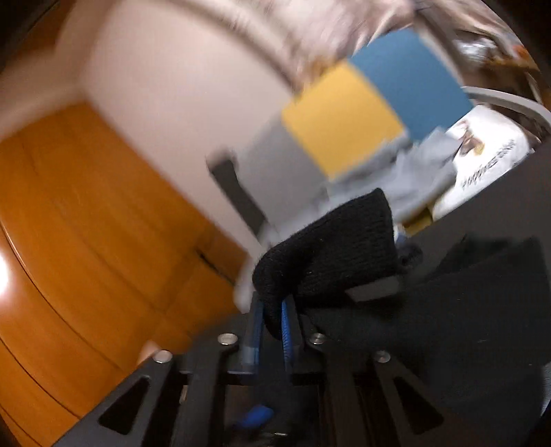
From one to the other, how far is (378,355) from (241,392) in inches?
15.68

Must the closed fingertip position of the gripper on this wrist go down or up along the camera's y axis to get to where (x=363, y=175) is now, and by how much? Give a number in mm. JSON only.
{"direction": "up", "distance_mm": 257}

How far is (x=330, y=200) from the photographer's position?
29.88 inches

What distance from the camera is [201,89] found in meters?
0.928

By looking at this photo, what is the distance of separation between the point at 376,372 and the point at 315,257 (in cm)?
6.2

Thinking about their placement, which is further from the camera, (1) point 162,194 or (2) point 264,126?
(1) point 162,194

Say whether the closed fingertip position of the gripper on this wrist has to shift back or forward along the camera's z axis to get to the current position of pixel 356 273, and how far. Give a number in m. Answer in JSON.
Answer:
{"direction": "back", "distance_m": 0.035}

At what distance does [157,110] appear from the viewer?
1033mm

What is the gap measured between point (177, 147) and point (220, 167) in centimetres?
38.6

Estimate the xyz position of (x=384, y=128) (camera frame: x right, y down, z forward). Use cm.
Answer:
(41.8, -41.3, 63.0)

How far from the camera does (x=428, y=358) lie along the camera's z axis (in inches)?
6.63

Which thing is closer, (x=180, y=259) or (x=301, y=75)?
(x=301, y=75)

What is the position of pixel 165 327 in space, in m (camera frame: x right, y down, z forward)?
(-0.552, 0.458, 0.940)

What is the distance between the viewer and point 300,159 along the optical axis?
2.775 ft

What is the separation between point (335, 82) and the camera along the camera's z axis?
2.068 ft

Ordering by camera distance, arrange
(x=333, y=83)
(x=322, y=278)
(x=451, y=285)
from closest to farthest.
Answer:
(x=322, y=278) < (x=451, y=285) < (x=333, y=83)

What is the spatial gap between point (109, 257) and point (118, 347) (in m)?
0.459

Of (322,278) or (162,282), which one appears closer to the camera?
(322,278)

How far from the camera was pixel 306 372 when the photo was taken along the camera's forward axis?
61 millimetres

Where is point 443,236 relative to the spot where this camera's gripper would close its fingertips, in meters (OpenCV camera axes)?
(0.279, -0.041, 0.133)

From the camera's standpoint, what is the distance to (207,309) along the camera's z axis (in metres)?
1.167

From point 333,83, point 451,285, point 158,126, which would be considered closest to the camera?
point 451,285

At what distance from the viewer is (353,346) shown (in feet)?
0.876

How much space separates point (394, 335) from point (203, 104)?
51.25 inches

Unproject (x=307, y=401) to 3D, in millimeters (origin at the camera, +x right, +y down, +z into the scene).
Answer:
(52, 235, 239)

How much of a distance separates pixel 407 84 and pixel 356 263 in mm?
847

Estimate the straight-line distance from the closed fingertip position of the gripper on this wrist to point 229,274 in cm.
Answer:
131.3
